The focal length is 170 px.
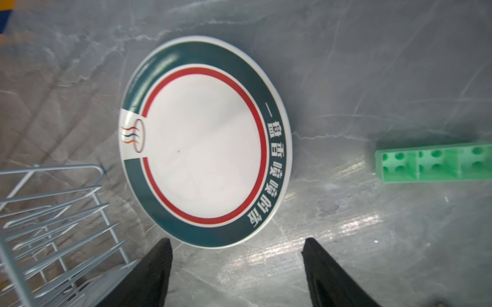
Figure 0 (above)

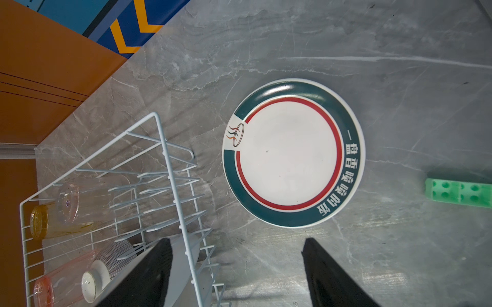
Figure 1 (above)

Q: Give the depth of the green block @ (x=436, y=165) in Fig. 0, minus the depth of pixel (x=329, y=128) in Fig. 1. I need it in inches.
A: -4.0
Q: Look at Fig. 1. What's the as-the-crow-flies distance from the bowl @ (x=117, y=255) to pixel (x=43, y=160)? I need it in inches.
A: 22.4
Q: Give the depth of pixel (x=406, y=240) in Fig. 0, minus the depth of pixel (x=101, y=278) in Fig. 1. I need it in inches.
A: -6.6
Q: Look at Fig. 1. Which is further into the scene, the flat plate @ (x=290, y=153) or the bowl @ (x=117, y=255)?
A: bowl
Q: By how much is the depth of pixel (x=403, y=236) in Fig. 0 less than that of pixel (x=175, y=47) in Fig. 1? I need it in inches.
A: 8.6
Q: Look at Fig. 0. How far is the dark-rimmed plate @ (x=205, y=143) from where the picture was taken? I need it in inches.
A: 6.7
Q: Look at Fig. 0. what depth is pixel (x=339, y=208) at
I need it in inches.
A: 5.8
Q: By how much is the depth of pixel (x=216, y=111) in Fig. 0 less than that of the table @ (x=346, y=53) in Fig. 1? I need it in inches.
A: 2.3
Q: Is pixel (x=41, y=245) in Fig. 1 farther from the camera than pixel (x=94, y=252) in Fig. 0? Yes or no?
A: Yes
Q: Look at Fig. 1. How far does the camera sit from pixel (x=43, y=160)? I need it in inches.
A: 24.0
